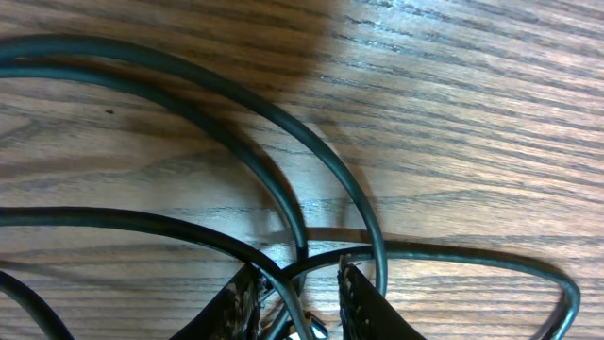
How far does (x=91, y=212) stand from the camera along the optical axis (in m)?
0.095

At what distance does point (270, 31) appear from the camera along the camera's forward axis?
0.073 m

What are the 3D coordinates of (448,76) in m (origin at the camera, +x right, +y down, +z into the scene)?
(0.038, -0.024, 0.079)

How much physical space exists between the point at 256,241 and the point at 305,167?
3.4 centimetres

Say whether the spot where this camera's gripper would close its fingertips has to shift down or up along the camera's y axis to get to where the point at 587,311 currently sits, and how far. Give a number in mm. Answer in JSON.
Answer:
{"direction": "down", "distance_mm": 26}

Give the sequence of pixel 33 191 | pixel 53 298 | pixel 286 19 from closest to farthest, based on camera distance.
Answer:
pixel 286 19
pixel 33 191
pixel 53 298

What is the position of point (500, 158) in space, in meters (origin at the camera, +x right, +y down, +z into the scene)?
(0.059, -0.004, 0.091)

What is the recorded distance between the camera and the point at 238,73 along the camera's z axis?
7.7 cm

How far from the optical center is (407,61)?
0.252 ft

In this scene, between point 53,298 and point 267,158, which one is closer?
point 267,158

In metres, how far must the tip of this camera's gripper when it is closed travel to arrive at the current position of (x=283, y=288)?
0.014

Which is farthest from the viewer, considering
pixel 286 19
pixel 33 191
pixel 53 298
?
pixel 53 298

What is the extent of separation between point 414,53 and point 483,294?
0.103 m

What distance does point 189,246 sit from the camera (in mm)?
106

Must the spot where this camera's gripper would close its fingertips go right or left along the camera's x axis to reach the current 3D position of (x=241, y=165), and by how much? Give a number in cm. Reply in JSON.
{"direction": "left", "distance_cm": 1.7}

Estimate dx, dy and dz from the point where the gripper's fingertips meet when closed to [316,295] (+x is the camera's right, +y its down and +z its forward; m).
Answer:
(0.006, 0.015, 0.025)

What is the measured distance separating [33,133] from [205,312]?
0.232ft

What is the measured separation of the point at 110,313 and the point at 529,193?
0.534 ft

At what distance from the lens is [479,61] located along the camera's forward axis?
77 millimetres

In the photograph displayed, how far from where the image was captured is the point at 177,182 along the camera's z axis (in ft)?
0.307

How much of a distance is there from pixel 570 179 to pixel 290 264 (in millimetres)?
95

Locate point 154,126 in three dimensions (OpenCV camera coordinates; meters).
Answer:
(-0.041, -0.012, 0.084)

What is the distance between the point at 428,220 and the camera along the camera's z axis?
103mm

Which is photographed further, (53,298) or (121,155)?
(53,298)

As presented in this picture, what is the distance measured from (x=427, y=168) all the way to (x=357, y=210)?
25 mm

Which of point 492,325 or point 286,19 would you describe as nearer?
point 286,19

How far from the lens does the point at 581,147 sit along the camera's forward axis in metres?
0.090
